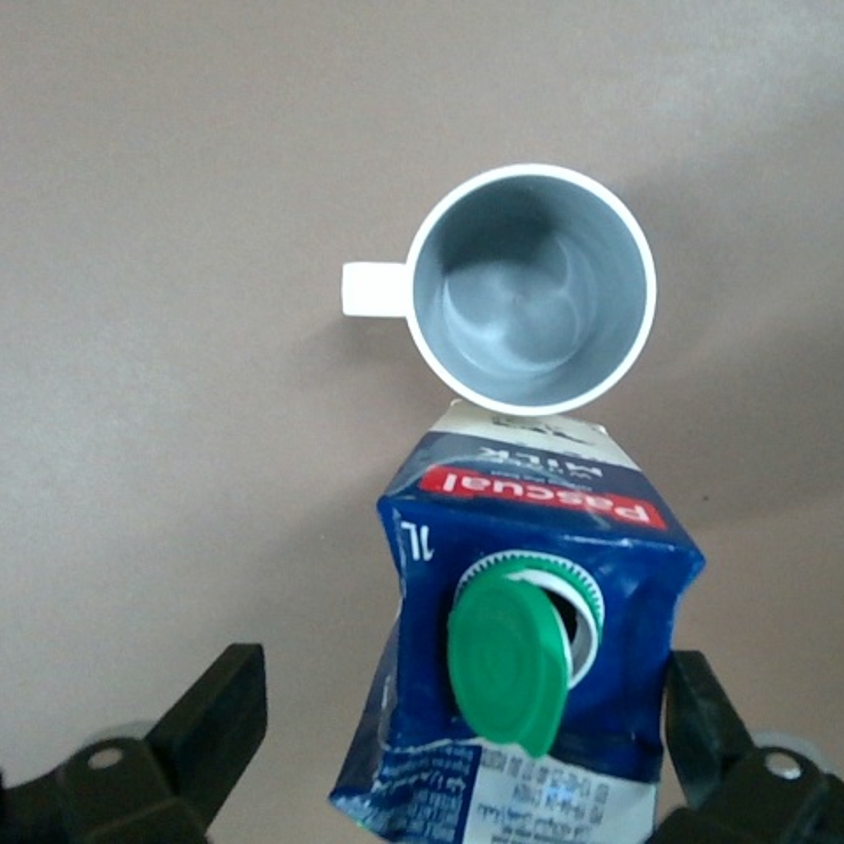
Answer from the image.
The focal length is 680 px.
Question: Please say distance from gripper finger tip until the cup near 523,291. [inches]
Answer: 7.8

